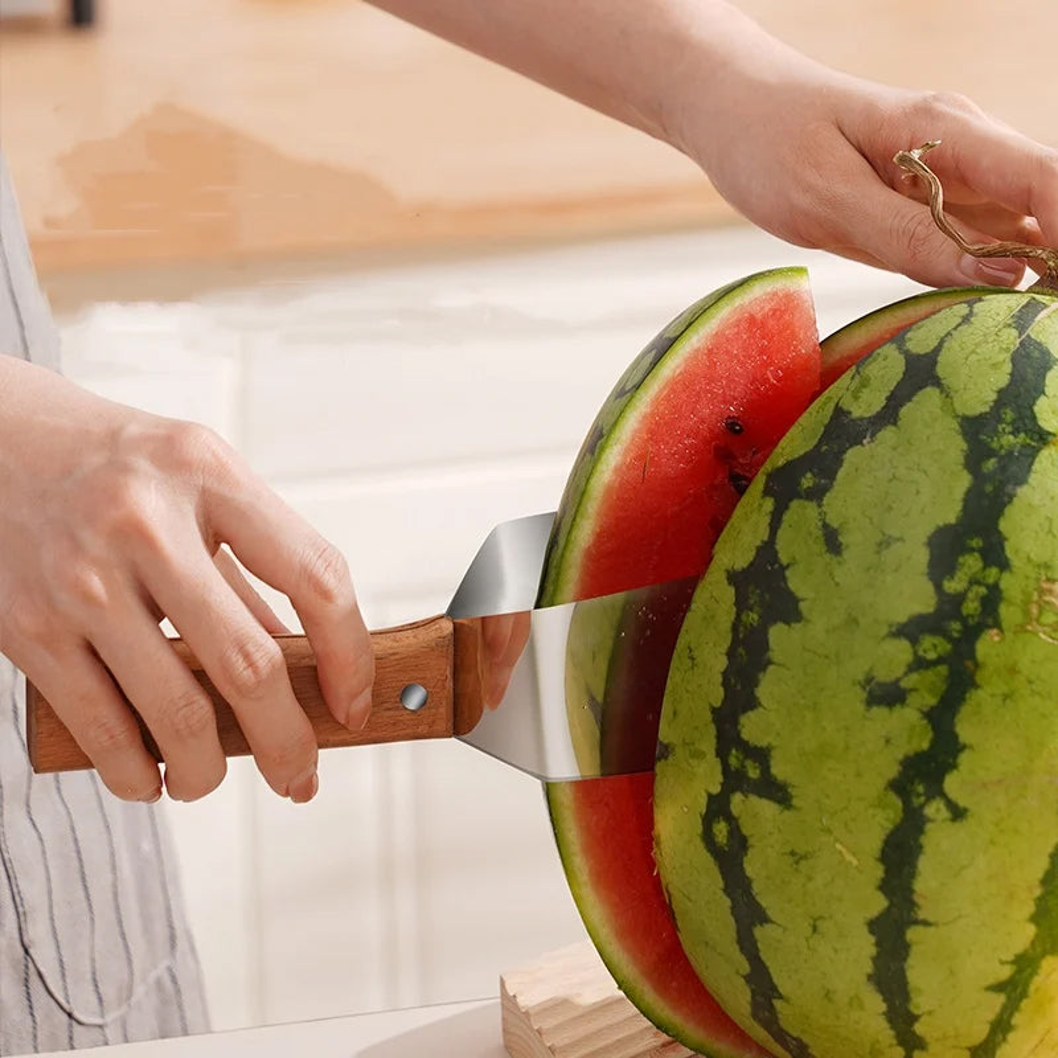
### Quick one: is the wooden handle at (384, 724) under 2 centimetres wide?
nope

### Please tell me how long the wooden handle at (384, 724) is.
About 12.9 centimetres.

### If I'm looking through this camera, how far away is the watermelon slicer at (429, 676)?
I'd estimate 66.8 centimetres.

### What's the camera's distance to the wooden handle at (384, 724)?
The depth is 67.0 centimetres.

